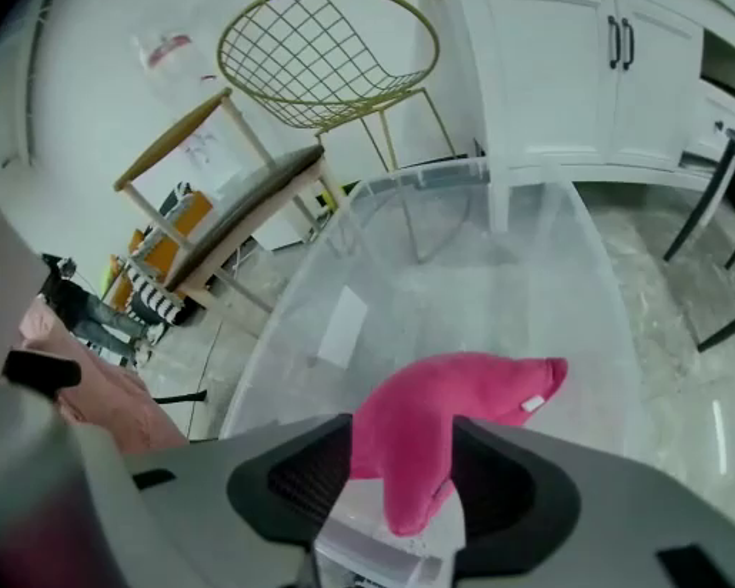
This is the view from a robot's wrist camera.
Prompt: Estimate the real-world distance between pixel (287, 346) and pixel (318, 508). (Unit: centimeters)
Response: 28.7

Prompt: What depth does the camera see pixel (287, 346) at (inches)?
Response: 12.8

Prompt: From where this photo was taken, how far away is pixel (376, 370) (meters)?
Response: 0.475

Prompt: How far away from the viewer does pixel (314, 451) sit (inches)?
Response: 2.4

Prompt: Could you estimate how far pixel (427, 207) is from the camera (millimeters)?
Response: 489

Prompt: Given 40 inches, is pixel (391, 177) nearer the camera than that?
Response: yep

